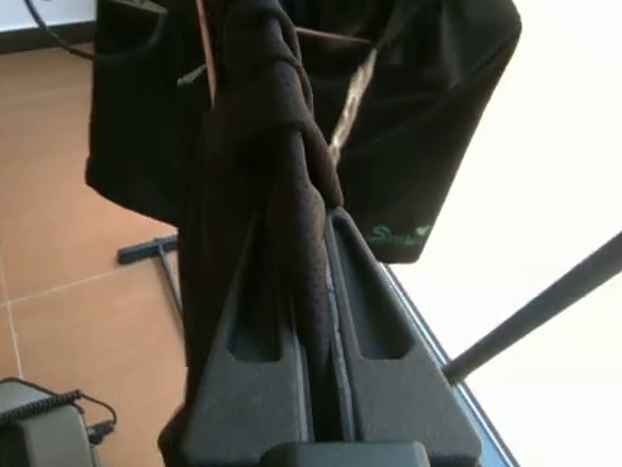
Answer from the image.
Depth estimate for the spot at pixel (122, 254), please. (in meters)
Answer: 1.3 m.
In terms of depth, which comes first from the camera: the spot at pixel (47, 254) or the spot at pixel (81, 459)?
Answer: The spot at pixel (81, 459).
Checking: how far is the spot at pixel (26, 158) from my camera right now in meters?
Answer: 1.5 m.
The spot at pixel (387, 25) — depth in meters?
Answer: 0.4 m.
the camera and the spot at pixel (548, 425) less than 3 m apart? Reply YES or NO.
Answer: YES.
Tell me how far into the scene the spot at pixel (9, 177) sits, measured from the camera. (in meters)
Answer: 1.4 m.
